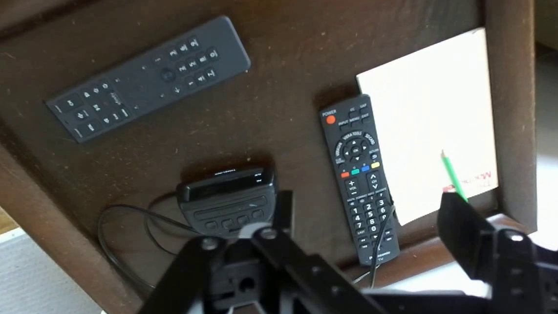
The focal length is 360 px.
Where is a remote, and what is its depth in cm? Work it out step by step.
Location: (200, 58)
Endpoints: (62, 123), (239, 40)
Size in the image = √((239 - 62)² + (123 - 40)²) = 195 px
Actual size ≈ 17.3 cm
Depth = focal length × actual size / size in the image = 360 × 17.3 / 195 = 31.9 cm
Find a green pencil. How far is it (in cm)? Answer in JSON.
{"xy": [443, 156], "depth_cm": 38.6}
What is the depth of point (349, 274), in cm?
44.8
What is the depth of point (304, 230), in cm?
42.2
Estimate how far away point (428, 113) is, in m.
0.363
